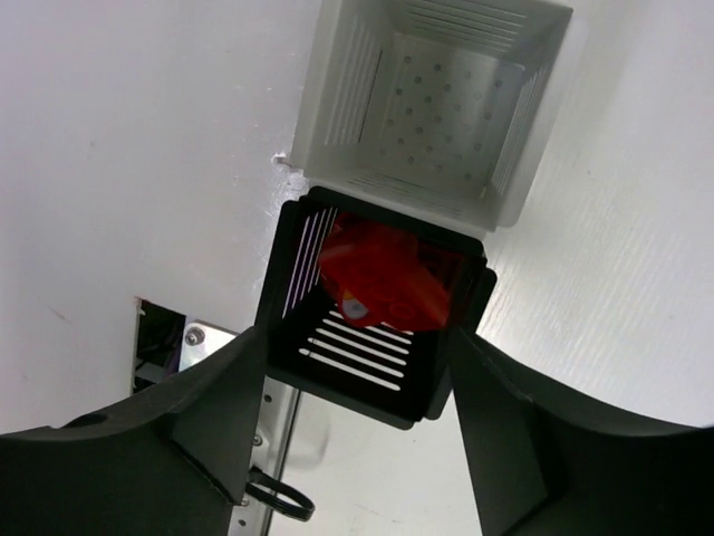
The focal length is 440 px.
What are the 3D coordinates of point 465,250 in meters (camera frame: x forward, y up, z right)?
(0.160, 0.008, 0.037)

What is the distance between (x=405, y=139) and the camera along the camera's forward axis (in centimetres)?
25.1

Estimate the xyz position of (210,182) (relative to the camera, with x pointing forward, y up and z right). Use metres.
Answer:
(0.279, 0.058, -0.099)

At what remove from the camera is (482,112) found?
240 mm

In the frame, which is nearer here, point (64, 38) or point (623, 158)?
point (623, 158)

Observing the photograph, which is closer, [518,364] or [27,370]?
[518,364]

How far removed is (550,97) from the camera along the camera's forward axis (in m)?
0.141

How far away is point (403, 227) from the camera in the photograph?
0.165 m

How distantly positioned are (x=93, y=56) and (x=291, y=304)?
213mm

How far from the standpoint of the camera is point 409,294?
198 mm

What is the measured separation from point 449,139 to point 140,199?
0.206 meters

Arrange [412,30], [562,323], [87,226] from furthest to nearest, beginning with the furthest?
[87,226], [562,323], [412,30]

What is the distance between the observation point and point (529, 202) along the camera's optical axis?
0.249 m

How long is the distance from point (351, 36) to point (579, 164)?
5.73 inches

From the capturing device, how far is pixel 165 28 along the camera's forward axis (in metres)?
0.259

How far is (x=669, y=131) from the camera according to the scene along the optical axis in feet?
0.739

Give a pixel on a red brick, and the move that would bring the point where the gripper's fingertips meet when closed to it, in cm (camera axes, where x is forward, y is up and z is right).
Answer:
[385,274], offset (4.9, 2.1, 1.2)

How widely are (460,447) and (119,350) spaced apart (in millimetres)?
261
